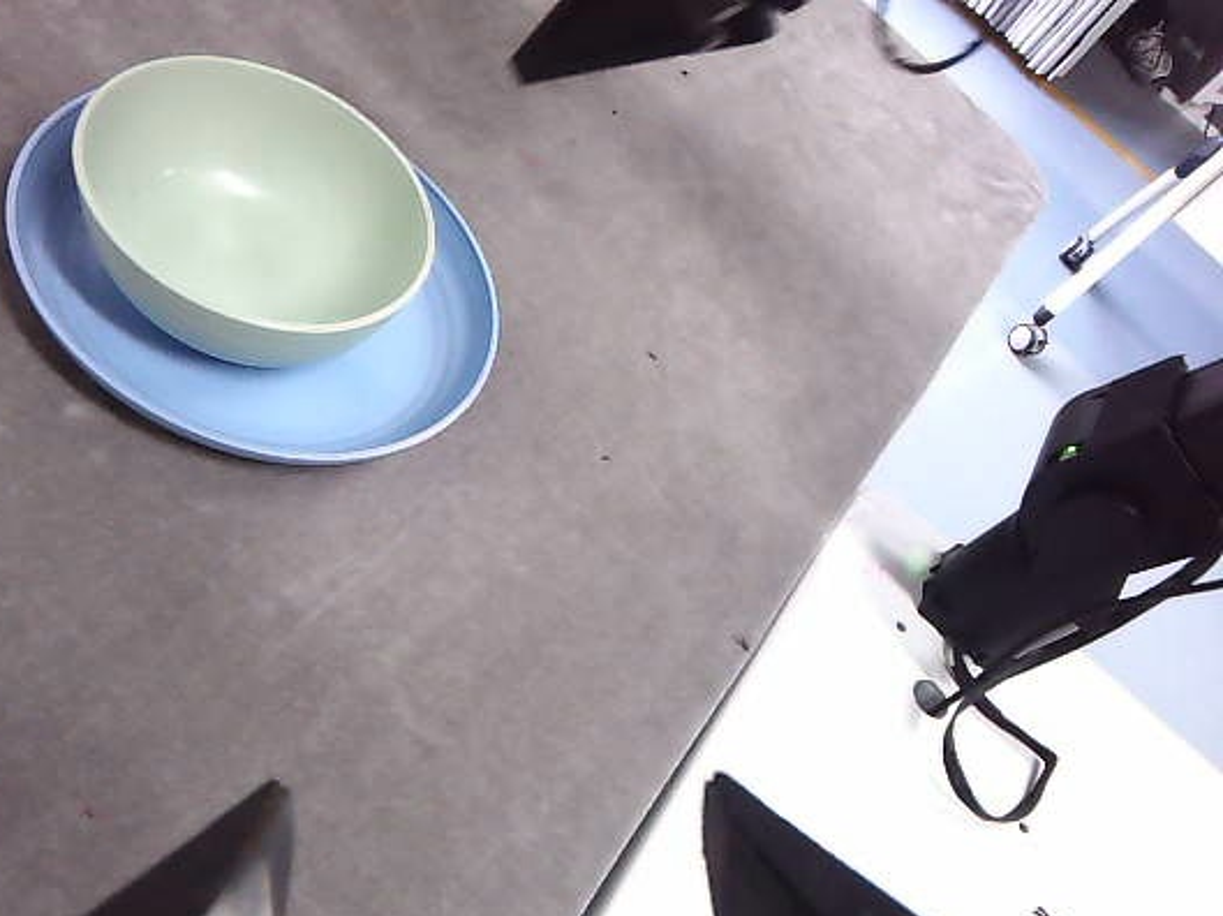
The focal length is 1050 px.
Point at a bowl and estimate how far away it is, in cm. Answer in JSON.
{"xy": [255, 213], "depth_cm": 46.8}
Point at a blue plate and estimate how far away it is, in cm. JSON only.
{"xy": [377, 399], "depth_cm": 45.1}
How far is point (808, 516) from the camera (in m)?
0.539
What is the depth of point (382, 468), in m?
0.441
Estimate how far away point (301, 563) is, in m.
0.402
